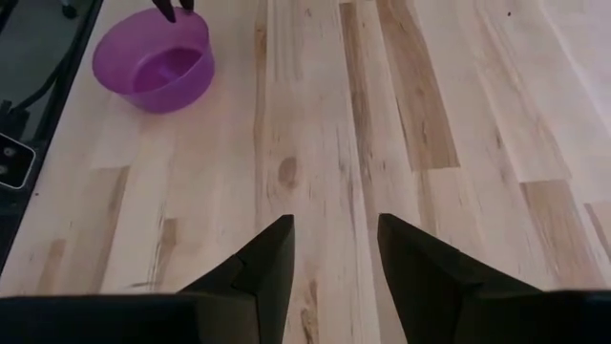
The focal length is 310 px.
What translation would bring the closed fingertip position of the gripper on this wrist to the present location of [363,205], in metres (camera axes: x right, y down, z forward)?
(0.034, 0.009, 0.159)

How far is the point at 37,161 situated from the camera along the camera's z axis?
0.309 metres

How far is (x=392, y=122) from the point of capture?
30.2 cm

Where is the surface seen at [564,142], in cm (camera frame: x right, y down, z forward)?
(22.8, -2.8, 27.7)

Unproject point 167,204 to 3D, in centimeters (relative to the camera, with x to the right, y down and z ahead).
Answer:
(-13.3, 2.8, 28.5)

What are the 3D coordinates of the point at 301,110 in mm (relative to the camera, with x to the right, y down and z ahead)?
(-10, -64, 317)

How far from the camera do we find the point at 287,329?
23.3 centimetres

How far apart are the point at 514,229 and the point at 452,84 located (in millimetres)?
153

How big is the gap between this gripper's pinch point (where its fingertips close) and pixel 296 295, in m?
0.156

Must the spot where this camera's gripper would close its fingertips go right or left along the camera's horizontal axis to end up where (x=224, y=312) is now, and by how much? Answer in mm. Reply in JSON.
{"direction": "left", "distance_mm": 22}

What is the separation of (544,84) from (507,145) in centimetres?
8.6

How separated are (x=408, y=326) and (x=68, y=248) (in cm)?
31.2

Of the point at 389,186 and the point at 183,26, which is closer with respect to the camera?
the point at 389,186

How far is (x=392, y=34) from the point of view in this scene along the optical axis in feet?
1.154

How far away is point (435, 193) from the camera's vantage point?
0.268 m

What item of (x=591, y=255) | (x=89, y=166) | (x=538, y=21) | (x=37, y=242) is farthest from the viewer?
(x=538, y=21)

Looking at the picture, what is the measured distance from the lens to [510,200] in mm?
259

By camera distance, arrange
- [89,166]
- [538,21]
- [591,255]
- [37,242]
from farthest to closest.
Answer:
[538,21] → [89,166] → [37,242] → [591,255]

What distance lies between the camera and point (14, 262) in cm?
27.4

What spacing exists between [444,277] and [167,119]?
0.328 metres

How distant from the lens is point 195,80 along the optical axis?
0.314 meters

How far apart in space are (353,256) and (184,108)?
232 mm

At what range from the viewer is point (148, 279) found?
0.845 feet

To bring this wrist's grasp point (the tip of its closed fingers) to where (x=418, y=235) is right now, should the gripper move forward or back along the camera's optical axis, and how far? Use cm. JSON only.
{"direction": "back", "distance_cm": 2.3}

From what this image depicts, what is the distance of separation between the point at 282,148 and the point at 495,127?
202mm

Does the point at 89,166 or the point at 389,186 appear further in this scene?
the point at 89,166
